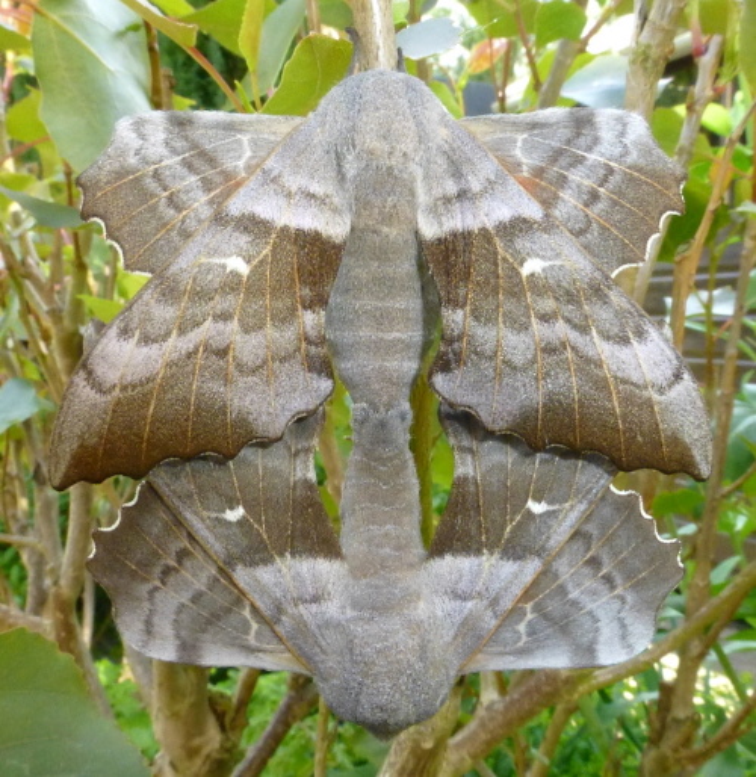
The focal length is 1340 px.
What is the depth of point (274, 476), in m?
0.128
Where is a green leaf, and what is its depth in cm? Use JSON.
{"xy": [310, 74], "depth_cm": 13.7}
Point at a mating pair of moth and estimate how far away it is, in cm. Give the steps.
Location: (372, 316)
Opposite edges: (313, 112), (445, 697)
Apparent span = √((445 − 313)² + (697 − 112)²) = 600 px
Actual span ≈ 5.6 cm
Depth = focal length × actual span ÷ apparent span = 1340 × 5.6 ÷ 600 = 12.5 cm
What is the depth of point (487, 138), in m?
0.131
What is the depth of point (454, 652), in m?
0.123
